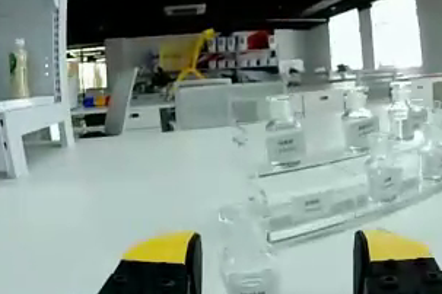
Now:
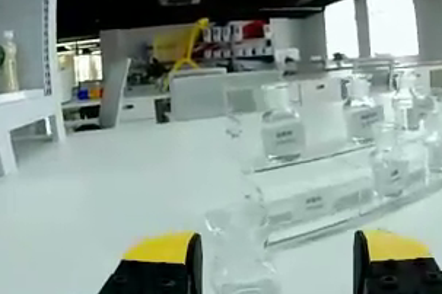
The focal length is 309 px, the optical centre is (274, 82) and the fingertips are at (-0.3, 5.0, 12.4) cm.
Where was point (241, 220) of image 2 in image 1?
[248, 215]
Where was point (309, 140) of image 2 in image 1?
[310, 148]
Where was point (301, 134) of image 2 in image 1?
[301, 143]
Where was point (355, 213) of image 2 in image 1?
[350, 216]
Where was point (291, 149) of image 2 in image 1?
[292, 156]
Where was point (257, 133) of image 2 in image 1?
[262, 141]
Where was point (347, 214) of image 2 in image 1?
[343, 217]
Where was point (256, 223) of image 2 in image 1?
[260, 217]
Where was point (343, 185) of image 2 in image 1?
[340, 191]
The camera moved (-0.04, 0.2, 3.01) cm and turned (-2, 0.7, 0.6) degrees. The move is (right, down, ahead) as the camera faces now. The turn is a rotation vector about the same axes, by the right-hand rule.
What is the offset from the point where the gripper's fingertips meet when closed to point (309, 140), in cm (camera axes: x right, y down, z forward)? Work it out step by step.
In image 1: (310, 148)
Lens distortion: small
Corrected for the turn = (310, 148) rotated by (2, -0.7, -0.6) degrees = (307, 136)
Parallax in y = 136 - 140 = -4 px, too small to triangulate
Depth by eye: about 34.7 cm
Right of the camera = (x - centre x) * depth / focal length = (309 - 274) * 34.7 / 309 = 3.9 cm
Down from the camera = (y - centre y) * depth / focal length = (140 - 82) * 34.7 / 309 = 6.5 cm
From the fingertips = (right, down, depth) - fingertips = (3.9, 6.5, 34.7) - (-0.3, 5.0, 12.4) = (4.2, 1.5, 22.3) cm
If I closed now, would that point be between the fingertips? no
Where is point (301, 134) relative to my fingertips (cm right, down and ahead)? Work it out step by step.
In image 1: (301, 143)
Lens distortion: small
Corrected for the turn = (301, 143) rotated by (2, -0.7, -0.6) degrees = (298, 132)
Parallax in x = 298 - 301 = -3 px, too small to triangulate
Depth by eye: about 34.1 cm
Right of the camera = (x - centre x) * depth / focal length = (301 - 274) * 34.1 / 309 = 3.0 cm
Down from the camera = (y - centre y) * depth / focal length = (134 - 82) * 34.1 / 309 = 5.7 cm
From the fingertips = (right, down, depth) - fingertips = (3.0, 5.7, 34.1) - (-0.3, 5.0, 12.4) = (3.3, 0.7, 21.7) cm
If I closed now, would that point be between the fingertips? no
